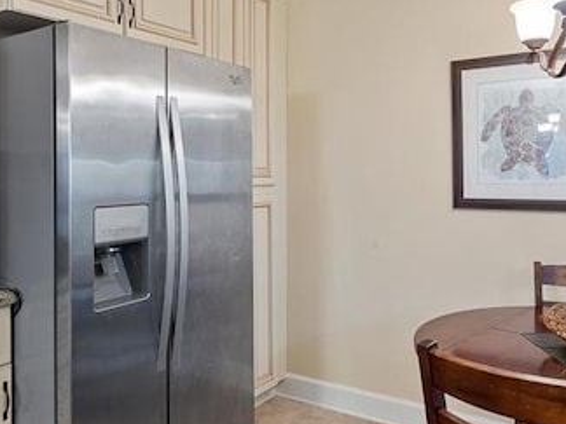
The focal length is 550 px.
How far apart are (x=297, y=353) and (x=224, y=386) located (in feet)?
3.23

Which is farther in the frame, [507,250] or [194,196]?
[507,250]

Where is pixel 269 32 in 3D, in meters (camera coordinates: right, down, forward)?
(-0.07, -1.01, 3.03)

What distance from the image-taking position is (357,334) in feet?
9.99

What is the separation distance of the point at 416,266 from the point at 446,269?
15 centimetres

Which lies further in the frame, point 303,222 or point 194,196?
point 303,222

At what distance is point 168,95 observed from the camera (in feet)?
6.55

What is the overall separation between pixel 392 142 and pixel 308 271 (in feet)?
2.89

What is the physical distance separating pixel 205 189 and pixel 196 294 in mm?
405

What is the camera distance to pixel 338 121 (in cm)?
304

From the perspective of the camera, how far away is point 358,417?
3.02 metres

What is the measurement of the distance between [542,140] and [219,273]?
154 cm

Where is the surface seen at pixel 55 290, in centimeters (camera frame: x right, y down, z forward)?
(-70, 24, 173)

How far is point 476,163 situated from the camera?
8.59 ft

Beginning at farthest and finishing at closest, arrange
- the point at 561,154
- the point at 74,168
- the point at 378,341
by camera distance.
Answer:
the point at 378,341, the point at 561,154, the point at 74,168

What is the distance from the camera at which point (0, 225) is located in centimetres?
185

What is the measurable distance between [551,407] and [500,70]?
73.5 inches

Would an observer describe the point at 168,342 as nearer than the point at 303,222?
Yes

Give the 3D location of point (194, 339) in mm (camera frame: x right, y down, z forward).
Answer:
(-337, 484, 2173)

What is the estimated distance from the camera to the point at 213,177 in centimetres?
222

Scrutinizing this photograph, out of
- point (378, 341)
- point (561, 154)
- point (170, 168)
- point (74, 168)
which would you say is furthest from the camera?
point (378, 341)

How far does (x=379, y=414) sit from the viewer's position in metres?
2.97

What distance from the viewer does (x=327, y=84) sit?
3058mm
